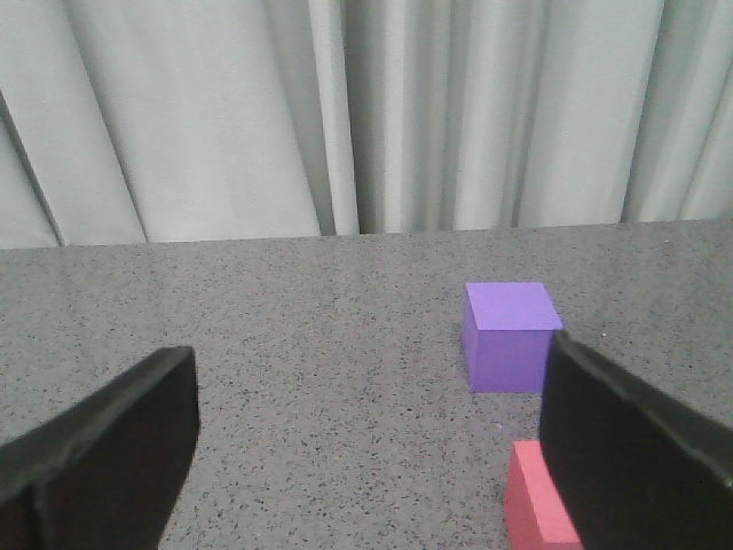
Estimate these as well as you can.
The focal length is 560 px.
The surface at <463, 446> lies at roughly 38.1 cm from the camera.
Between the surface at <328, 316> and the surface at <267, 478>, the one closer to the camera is the surface at <267, 478>.
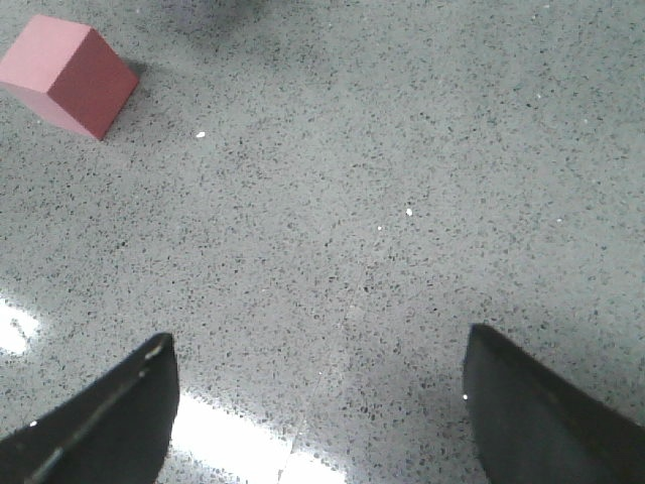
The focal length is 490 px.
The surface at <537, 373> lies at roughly 9.0 cm from the camera.
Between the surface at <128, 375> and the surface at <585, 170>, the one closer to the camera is the surface at <128, 375>.
